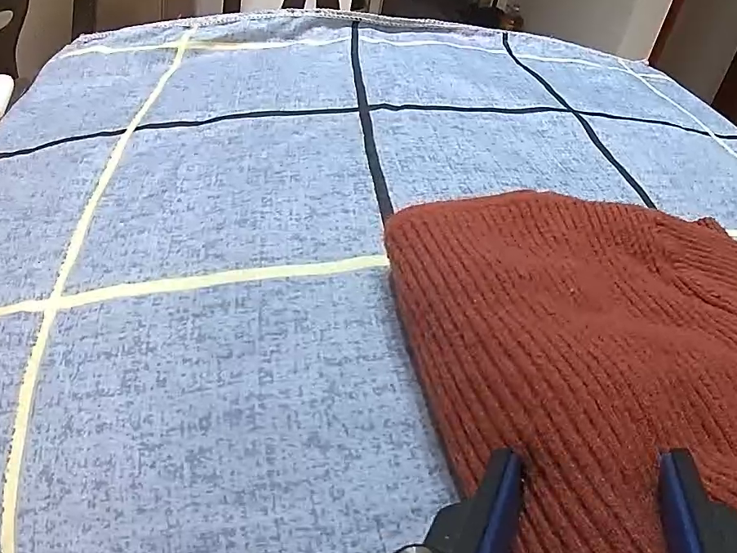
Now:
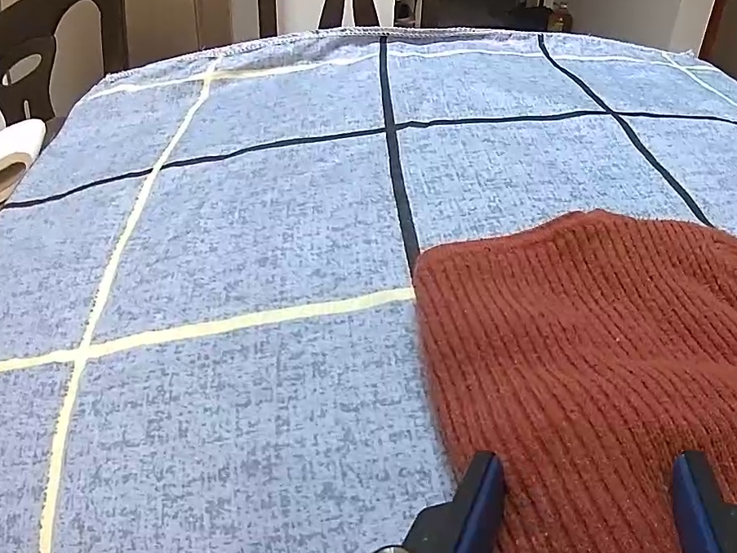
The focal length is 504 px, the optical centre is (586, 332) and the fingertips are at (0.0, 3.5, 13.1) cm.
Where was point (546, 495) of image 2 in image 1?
[521, 439]
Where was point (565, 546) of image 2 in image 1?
[543, 486]
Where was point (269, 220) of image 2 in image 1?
[247, 185]
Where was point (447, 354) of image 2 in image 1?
[424, 308]
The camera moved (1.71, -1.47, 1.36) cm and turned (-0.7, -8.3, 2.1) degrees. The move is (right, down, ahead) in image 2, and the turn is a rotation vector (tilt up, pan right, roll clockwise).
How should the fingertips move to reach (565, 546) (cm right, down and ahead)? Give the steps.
Match in image 1: (543, 486)
Lens distortion: too large to triangulate
Depth by eye: about 11.4 cm
Right of the camera: about -0.5 cm
Down from the camera: about 5.2 cm
Offset = (right, down, depth) - fingertips = (-0.5, 5.2, 11.4) - (0.0, 3.5, 13.1) = (-0.5, 1.7, -1.7) cm
Between the fingers? maybe
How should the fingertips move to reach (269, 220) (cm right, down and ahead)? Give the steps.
Match in image 1: (247, 185)
Lens distortion: too large to triangulate
Depth by eye: about 21.2 cm
Right of the camera: about -15.9 cm
Down from the camera: about -5.6 cm
Offset = (right, down, depth) - fingertips = (-15.9, -5.6, 21.2) - (0.0, 3.5, 13.1) = (-15.9, -9.1, 8.1) cm
Between the fingers? no
